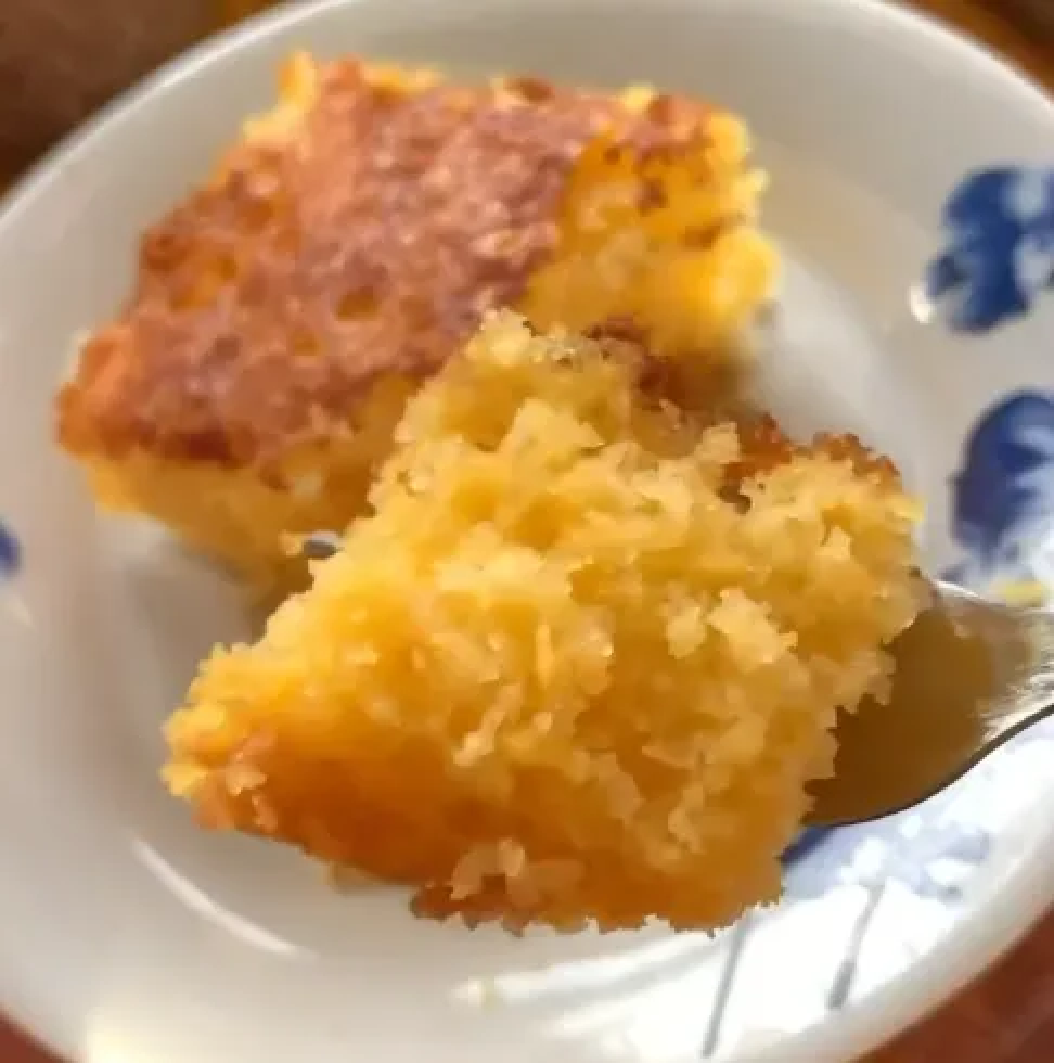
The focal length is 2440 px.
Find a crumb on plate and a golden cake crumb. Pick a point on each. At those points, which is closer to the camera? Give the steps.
Crumb on plate: at (395, 283), depth ~ 19.4 cm
Golden cake crumb: at (562, 651), depth ~ 15.8 cm
Compare the depths: 15.8 < 19.4
Closer to the camera: golden cake crumb
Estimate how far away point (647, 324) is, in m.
0.206
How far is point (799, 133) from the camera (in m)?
0.210
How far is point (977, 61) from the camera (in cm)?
20.1
